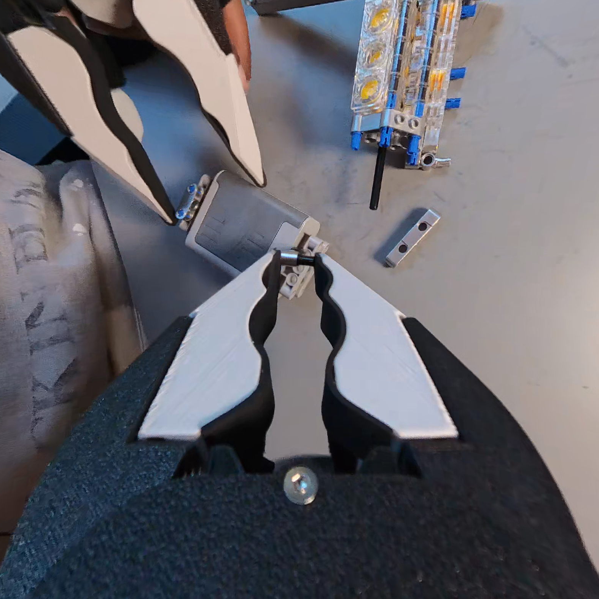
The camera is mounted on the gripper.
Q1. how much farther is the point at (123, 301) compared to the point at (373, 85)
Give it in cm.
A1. 10.6 centimeters

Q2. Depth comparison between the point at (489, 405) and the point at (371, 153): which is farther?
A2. The point at (371, 153)

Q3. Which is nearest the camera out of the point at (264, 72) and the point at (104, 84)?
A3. The point at (104, 84)

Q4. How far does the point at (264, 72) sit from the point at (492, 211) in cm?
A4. 17.0 centimeters

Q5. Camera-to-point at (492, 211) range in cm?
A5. 16.7 centimeters

